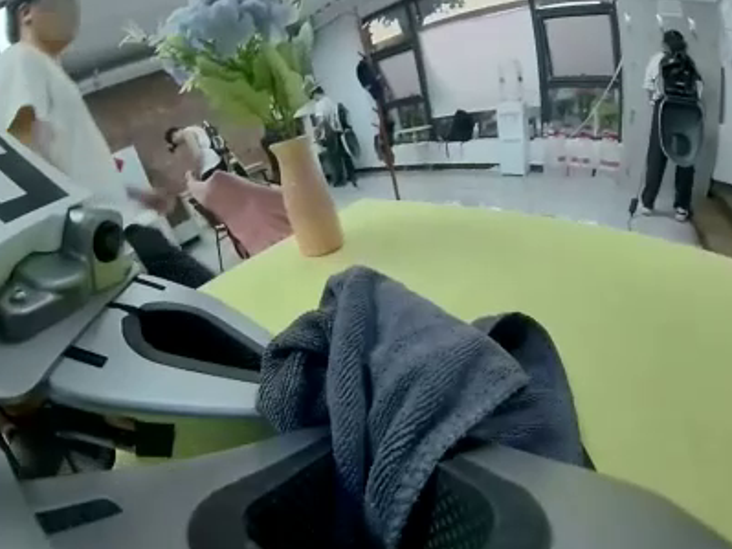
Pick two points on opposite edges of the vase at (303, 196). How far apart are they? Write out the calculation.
Actual size ≈ 4.6 cm
Opposite edges: (285, 203), (327, 189)
Size in the image = √((327 − 285)² + (203 − 189)²) = 44 px
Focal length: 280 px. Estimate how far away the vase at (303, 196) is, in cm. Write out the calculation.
Depth = focal length × actual size / size in the image = 280 × 4.6 / 44 = 29.3 cm
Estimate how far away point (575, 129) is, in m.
2.65
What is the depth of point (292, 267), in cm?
30.3
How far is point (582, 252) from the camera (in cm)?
21.4
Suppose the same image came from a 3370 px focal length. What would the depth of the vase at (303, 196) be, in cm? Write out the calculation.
Depth = focal length × actual size / size in the image = 3370 × 4.6 / 44 = 352.3 cm
